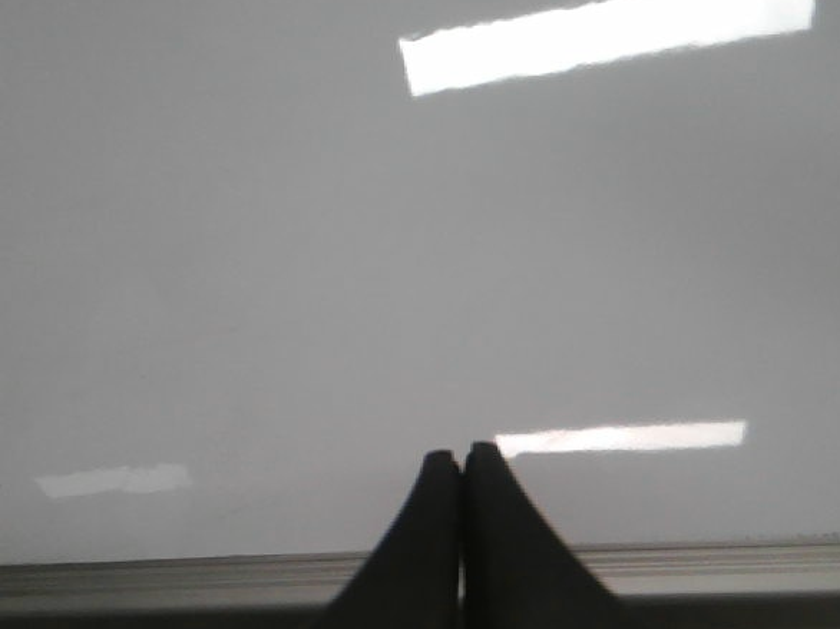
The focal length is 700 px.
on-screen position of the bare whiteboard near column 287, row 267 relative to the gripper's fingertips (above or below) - Above
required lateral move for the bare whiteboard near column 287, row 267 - Left
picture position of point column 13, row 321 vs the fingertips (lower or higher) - Higher
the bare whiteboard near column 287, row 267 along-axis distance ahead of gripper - 179 mm
